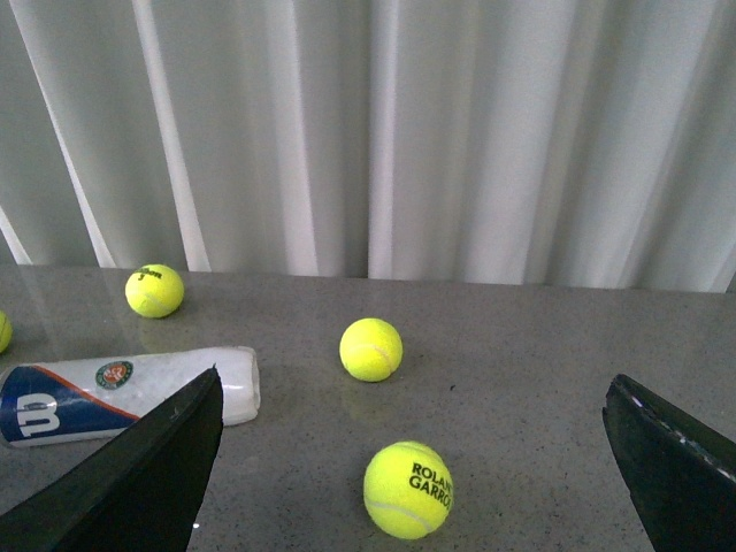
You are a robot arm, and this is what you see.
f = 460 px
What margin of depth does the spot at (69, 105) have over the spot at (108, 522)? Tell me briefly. Roughly 50.6 centimeters farther from the camera.
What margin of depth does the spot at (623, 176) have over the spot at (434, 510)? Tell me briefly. Roughly 29.1 centimeters farther from the camera.
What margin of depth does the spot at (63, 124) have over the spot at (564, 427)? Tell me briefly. Roughly 12.5 centimeters farther from the camera.
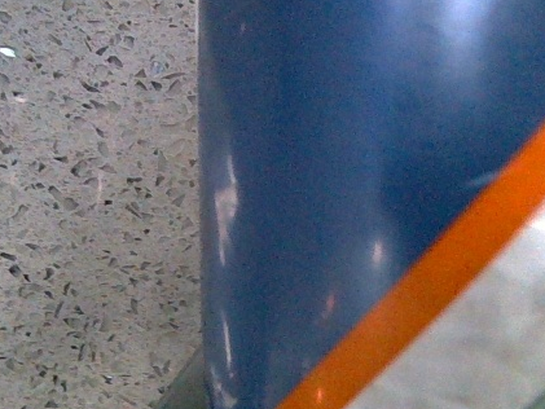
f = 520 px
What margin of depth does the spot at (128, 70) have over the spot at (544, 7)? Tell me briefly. Roughly 4.0 centimeters farther from the camera.
